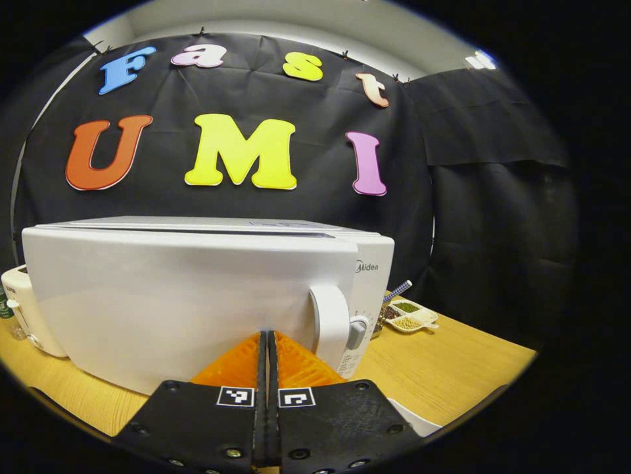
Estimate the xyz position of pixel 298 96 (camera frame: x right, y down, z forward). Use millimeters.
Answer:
(-30, -591, 617)

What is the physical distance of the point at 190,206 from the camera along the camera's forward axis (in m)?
0.488

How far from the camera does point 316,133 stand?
648 mm

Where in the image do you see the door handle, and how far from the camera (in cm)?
(330,319), 12.3 cm

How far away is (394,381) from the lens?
0.236 meters

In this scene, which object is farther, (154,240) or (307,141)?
(307,141)

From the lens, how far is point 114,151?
1.141ft

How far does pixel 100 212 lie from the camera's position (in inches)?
13.85

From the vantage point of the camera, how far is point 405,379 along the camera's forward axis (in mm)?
237

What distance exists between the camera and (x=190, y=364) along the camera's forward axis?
0.374ft

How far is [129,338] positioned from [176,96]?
2.468ft

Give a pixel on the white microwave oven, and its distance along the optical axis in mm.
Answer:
[185,296], 109 mm

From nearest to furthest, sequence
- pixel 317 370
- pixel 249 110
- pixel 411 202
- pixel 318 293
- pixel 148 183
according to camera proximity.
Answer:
1. pixel 317 370
2. pixel 318 293
3. pixel 148 183
4. pixel 249 110
5. pixel 411 202

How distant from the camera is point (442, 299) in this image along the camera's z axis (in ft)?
2.657

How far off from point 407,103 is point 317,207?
0.922 m

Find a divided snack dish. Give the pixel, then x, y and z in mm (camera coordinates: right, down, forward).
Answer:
(411, 315), at (239, 205, 438)

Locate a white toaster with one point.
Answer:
[16, 303]

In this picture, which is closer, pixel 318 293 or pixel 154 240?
pixel 154 240

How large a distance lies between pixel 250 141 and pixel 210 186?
0.653 ft

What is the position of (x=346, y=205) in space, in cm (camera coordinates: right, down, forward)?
(10.5, -12.0, 69.1)

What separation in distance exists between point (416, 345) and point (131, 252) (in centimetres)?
46.9
